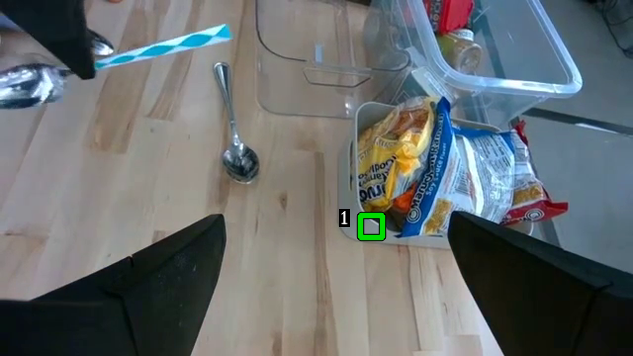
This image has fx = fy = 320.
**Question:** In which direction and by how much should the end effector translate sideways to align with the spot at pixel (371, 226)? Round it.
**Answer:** Right 2 inches.

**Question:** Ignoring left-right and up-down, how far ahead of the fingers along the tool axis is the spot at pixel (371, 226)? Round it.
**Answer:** About 7 inches.

